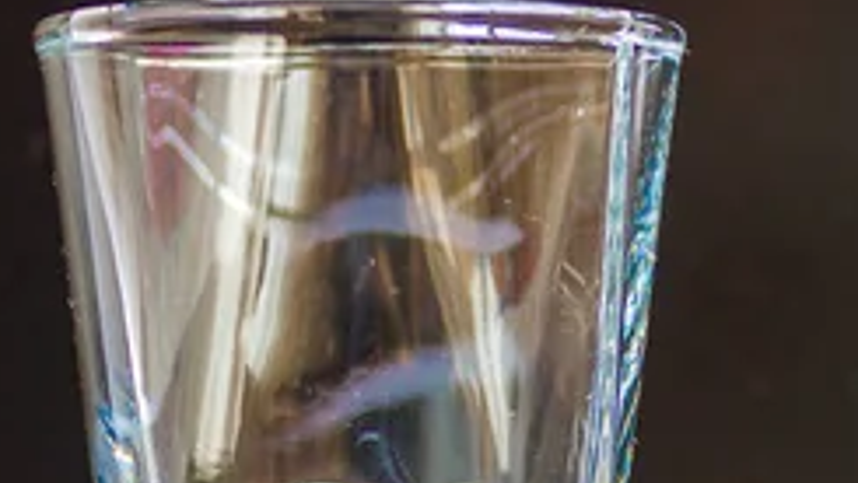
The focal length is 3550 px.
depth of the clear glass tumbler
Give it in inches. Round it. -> about 11in
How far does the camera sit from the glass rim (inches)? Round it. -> about 10in
